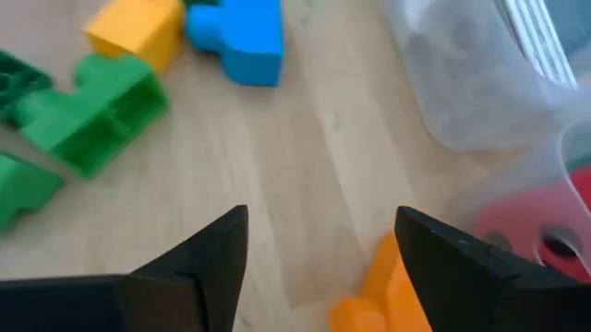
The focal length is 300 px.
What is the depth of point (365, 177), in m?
0.19
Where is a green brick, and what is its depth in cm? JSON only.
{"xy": [80, 124], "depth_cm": 13.7}
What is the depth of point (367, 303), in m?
0.14
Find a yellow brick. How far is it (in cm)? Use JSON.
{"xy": [136, 26], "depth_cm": 16.4}
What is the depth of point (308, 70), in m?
0.21
